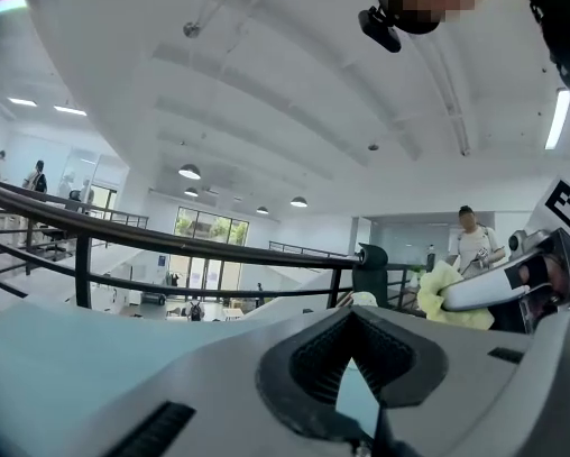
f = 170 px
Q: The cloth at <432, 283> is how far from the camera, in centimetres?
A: The depth is 11.1 cm.
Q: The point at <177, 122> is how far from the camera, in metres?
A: About 3.812 m from the camera.
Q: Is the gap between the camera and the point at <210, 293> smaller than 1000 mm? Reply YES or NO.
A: YES
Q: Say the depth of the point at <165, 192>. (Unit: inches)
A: It's about 250.4 in away.
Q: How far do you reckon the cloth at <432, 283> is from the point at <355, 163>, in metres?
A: Approximately 5.240 m.
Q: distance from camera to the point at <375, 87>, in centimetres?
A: About 200.8 cm.
